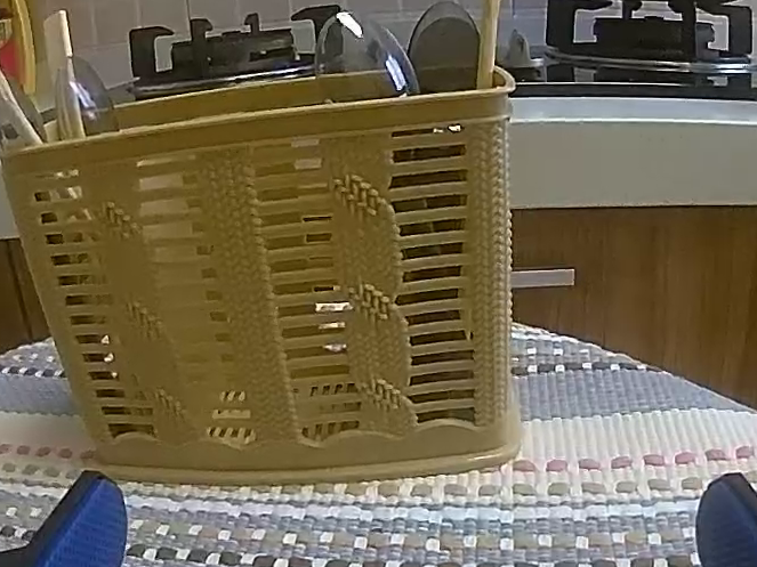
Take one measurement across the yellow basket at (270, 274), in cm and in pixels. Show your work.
Physical size: about 16.1 cm
Edges: (255, 84), (273, 482)
Size in the image = sqrt((273 - 255)^2 + (482 - 84)^2) = 398 px
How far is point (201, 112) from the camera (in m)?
0.276
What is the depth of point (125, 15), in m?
0.888
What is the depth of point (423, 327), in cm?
24.4
